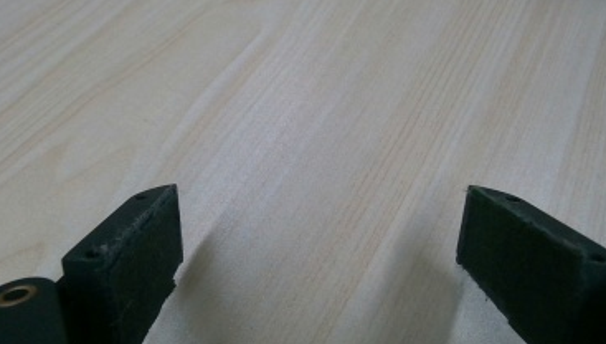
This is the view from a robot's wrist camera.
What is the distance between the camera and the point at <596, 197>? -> 12.2 centimetres
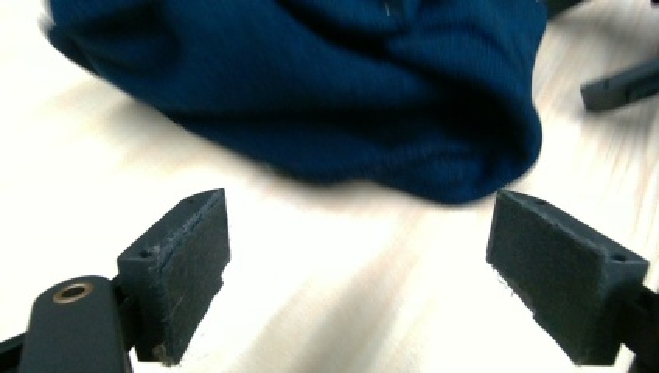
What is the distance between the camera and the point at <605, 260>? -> 6.3 centimetres
